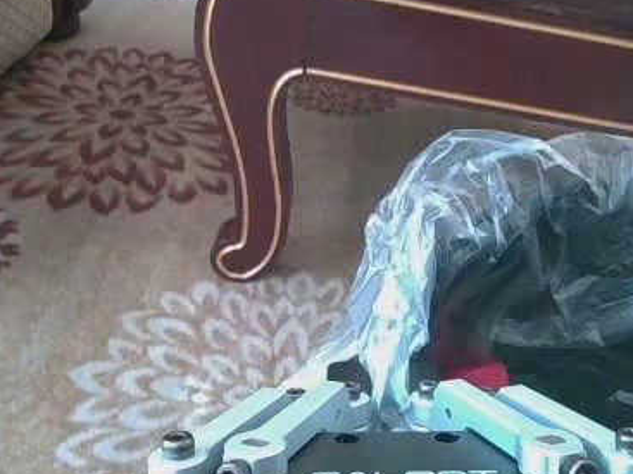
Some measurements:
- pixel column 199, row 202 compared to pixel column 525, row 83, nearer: pixel column 525, row 83
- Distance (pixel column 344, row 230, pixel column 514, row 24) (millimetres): 435
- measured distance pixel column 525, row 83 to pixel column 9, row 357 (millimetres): 624
